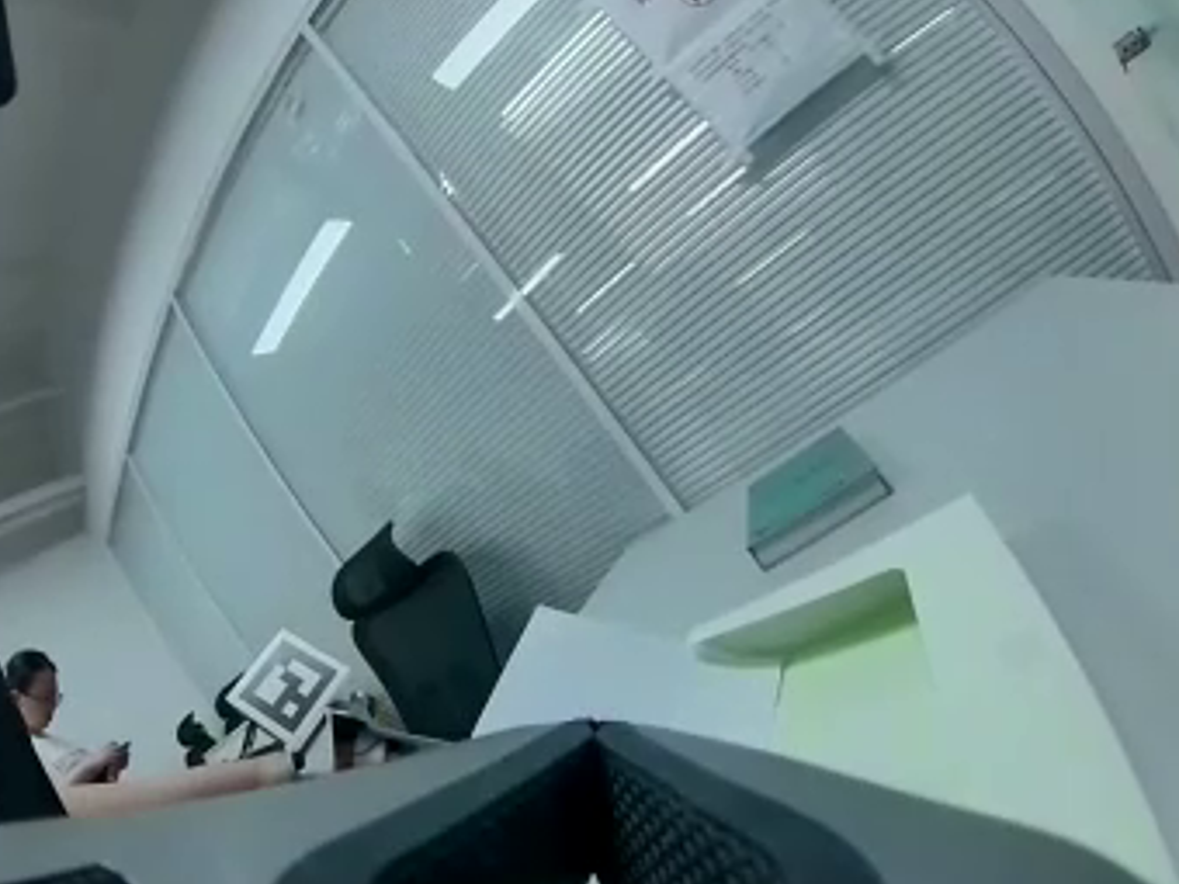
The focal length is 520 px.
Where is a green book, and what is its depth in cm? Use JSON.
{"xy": [827, 483], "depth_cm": 59.8}
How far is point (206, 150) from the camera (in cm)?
136.7
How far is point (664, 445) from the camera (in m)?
1.144
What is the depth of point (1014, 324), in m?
0.665
